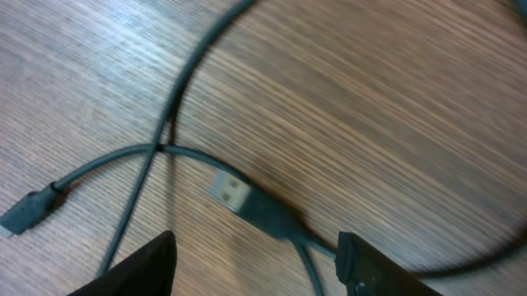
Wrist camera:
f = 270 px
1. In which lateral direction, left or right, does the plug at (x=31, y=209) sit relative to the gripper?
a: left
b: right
a
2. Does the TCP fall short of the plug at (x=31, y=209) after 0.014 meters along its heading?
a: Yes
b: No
a
